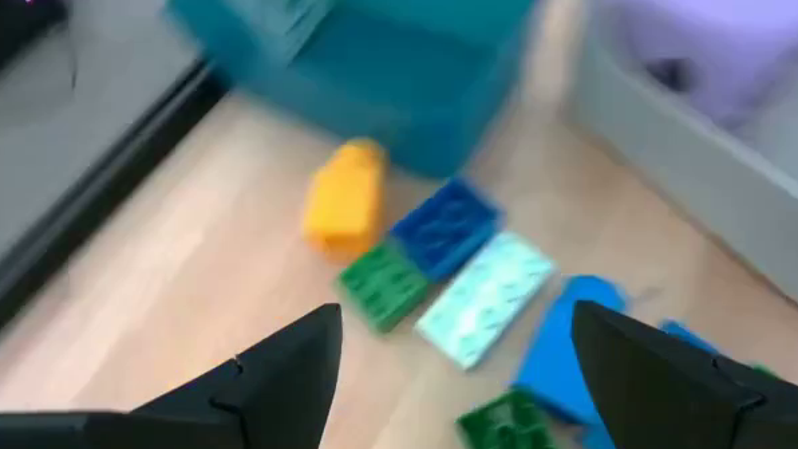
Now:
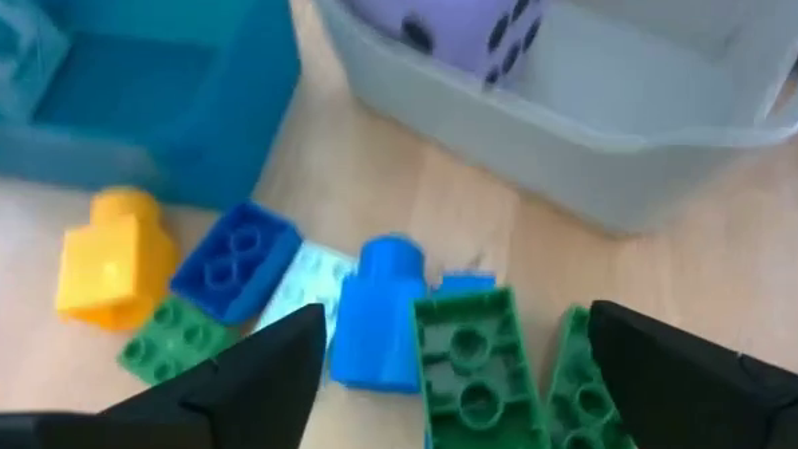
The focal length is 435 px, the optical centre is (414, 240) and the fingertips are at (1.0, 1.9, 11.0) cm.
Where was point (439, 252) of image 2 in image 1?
[618, 275]
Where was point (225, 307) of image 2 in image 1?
[432, 265]
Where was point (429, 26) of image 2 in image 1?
[700, 74]
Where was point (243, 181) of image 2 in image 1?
[456, 161]
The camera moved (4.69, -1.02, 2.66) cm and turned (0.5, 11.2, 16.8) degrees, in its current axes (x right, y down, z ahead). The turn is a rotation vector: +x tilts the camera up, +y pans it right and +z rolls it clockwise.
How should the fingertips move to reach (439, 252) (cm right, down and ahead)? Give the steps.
In image 1: (618, 275)
Lens distortion: small
Without the rotation = (618, 275) rotated by (-0.5, -11.2, -16.8) degrees = (525, 232)
Parallax in x = 525 - 439 = 86 px
Pixels from centre = 525 - 414 = 111 px
Depth = (focal length * move right - pixels from centre * move ahead) / parallax = (435 * 4.69 - 111 * 2.66) / 86 = (2040.15 - 295.26) / 86 = 1744.89 / 86 = 20.3 cm
Right of the camera = (x - centre x) * depth / focal length = (439 - 414) * 20.3 / 435 = 1.2 cm
Down from the camera = (y - centre y) * depth / focal length = (252 - 240) * 20.3 / 435 = 0.6 cm
Offset = (right, down, depth) - fingertips = (1.2, 0.6, 20.3) - (1.0, 1.9, 11.0) = (0.2, -1.3, 9.3) cm
Would the fingertips close on that exact spot? no
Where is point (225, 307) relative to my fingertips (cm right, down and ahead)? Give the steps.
In image 1: (432, 265)
Lens distortion: small
Without the rotation = (432, 265) rotated by (-0.5, -11.2, -16.8) degrees = (355, 275)
Parallax in x = 355 - 225 = 130 px
Pixels from centre = 355 - 414 = -59 px
Depth = (focal length * move right - pixels from centre * move ahead) / parallax = (435 * 4.69 - (-59) * 2.66) / 130 = (2040.15 - (-156.94)) / 130 = 2197.09 / 130 = 16.9 cm
Right of the camera = (x - centre x) * depth / focal length = (225 - 414) * 16.9 / 435 = -7.3 cm
Down from the camera = (y - centre y) * depth / focal length = (307 - 240) * 16.9 / 435 = 2.6 cm
Offset = (right, down, depth) - fingertips = (-7.3, 2.6, 16.9) - (1.0, 1.9, 11.0) = (-8.3, 0.7, 5.9) cm
Would the fingertips close on that exact spot? no
